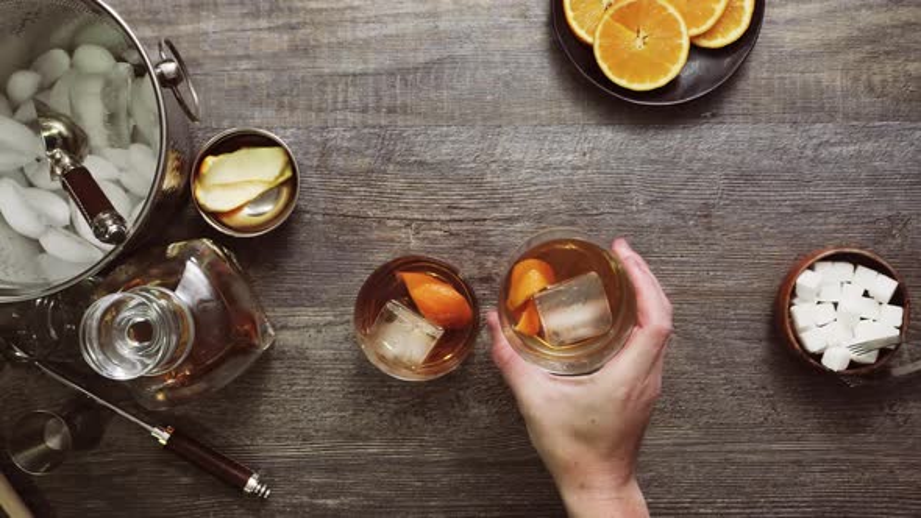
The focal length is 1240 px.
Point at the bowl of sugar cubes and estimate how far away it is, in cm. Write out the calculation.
Pixel: (843, 311)
Edge pixels: (781, 284), (903, 339)
Span in pixels = √((903 − 781)² + (339 − 284)²) = 134 px
True span ≈ 9.3 cm
Distance from the camera = focal length × true span ÷ span in pixels = 1240 × 9.3 ÷ 134 = 86.1 cm
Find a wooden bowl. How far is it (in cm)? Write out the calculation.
Pixel: (849, 258)
Edge pixels: (776, 322), (904, 283)
Span in pixels = √((904 − 776)² + (322 − 283)²) = 134 px
True span ≈ 9.4 cm
Distance from the camera = focal length × true span ÷ span in pixels = 1240 × 9.4 ÷ 134 = 87.0 cm
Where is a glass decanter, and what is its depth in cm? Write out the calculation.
Pixel: (175, 323)
Edge pixels: (81, 348), (258, 301)
Span in pixels = √((258 − 81)² + (348 − 301)²) = 183 px
True span ≈ 12.1 cm
Distance from the camera = focal length × true span ÷ span in pixels = 1240 × 12.1 ÷ 183 = 82.0 cm
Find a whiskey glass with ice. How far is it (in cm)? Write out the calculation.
Pixel: (565, 303)
Edge pixels: (537, 234), (593, 370)
Span in pixels = √((593 − 537)² + (370 − 234)²) = 147 px
True span ≈ 9.6 cm
Distance from the camera = focal length × true span ÷ span in pixels = 1240 × 9.6 ÷ 147 = 81.0 cm
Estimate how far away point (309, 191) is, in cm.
89.3
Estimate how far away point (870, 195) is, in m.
0.896
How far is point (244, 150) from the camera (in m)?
0.859
